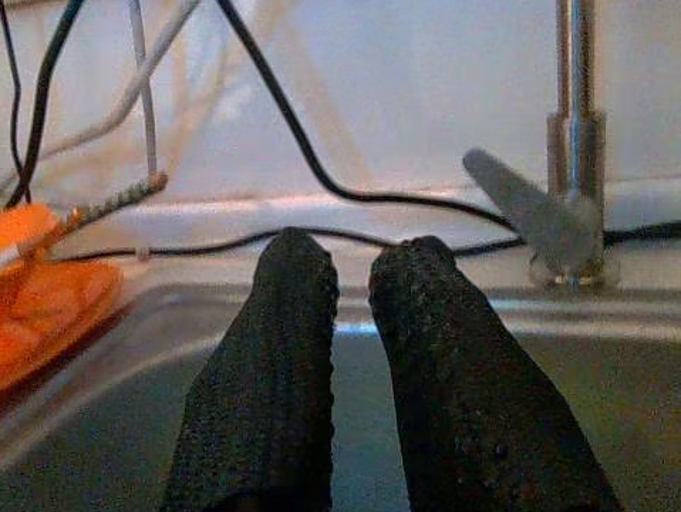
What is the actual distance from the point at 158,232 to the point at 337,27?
0.677 ft

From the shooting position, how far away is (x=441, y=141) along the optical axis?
357 mm

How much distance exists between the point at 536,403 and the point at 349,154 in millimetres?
324

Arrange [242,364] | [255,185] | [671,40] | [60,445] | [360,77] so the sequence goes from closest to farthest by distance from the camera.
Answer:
[242,364] < [60,445] < [671,40] < [360,77] < [255,185]

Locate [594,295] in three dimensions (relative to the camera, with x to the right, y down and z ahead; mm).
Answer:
(129, 20, 295)

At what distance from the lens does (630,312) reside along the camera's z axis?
0.921ft

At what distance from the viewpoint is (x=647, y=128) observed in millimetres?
327

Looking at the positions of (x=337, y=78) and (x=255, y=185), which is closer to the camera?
(x=337, y=78)

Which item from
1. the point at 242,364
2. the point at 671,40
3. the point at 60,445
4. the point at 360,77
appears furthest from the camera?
the point at 360,77

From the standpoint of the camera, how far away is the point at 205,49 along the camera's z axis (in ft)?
1.215

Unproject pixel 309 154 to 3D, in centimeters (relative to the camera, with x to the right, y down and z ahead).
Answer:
(-1.7, -5.4, 30.0)

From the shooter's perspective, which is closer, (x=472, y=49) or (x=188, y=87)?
(x=472, y=49)

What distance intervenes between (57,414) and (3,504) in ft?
0.144

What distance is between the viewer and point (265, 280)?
9.0cm

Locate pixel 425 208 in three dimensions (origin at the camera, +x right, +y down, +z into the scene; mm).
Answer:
(49, -28, 328)

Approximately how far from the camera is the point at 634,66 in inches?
12.37

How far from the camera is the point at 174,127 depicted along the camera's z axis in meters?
0.406

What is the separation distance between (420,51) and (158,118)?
0.194m

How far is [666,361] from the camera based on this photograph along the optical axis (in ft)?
0.871

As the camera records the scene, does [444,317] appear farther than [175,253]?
No

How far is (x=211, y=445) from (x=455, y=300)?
4.0 centimetres

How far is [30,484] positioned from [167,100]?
25.8 cm

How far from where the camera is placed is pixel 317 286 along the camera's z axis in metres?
0.090
